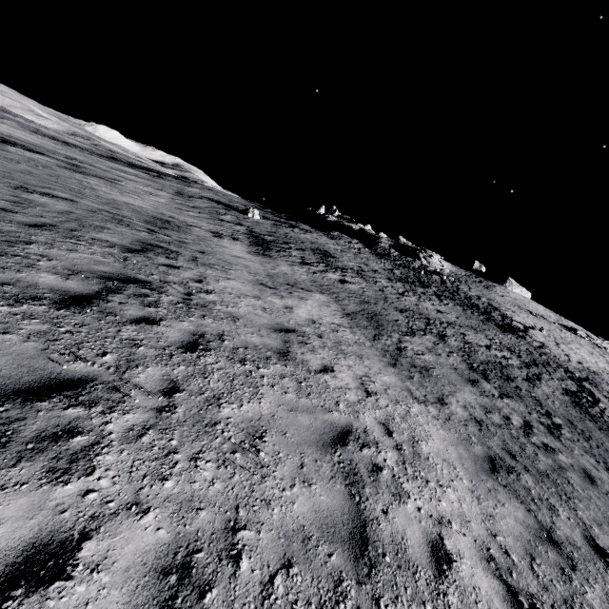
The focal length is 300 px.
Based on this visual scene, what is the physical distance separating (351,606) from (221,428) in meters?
2.32

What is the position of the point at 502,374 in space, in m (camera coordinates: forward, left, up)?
(14.75, -9.61, -3.39)

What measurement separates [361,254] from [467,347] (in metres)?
23.5

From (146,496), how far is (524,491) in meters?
7.23

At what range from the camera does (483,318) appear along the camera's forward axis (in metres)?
27.1

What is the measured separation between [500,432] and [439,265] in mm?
40970

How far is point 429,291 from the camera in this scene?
30.0m

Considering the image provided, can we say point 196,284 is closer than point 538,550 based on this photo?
No

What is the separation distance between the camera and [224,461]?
12.0 feet

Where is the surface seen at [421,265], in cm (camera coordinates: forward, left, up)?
(4419, -1692, 573)

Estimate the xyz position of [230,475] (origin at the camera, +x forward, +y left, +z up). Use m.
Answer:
(3.54, 0.86, -1.98)

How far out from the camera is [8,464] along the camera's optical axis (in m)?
2.66

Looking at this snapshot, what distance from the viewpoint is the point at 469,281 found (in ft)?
147

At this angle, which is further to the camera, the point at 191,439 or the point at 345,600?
the point at 191,439

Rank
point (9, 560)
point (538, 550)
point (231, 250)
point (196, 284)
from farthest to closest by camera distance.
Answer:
point (231, 250), point (196, 284), point (538, 550), point (9, 560)

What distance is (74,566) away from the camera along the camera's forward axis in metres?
2.26

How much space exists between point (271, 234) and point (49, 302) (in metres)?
24.2

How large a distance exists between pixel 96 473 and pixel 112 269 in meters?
5.63

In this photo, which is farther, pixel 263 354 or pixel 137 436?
pixel 263 354

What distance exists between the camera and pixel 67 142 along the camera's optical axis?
35312mm

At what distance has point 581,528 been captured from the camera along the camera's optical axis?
5855 millimetres

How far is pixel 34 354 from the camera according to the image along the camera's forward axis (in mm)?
3891

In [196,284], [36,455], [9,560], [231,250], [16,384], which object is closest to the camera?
[9,560]
